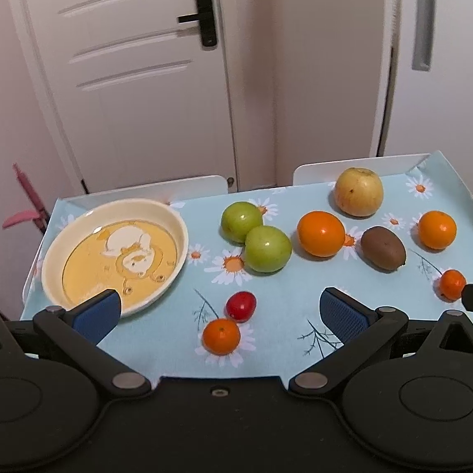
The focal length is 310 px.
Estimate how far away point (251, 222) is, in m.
0.379
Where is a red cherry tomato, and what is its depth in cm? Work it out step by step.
Position in the image: (241, 305)
Edge pixels: (229, 298), (252, 314)
Size in the image = sqrt((252 - 229)**2 + (314 - 298)**2) = 28 px
Actual size ~ 2.9 cm
Distance = focal length * actual size / size in the image = 310 * 2.9 / 28 = 32.1 cm
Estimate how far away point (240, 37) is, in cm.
106.3
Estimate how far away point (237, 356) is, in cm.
29.1
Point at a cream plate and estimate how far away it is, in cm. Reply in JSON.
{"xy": [128, 247], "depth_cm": 41.3}
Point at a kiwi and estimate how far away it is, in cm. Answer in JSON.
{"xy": [382, 247], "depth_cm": 33.3}
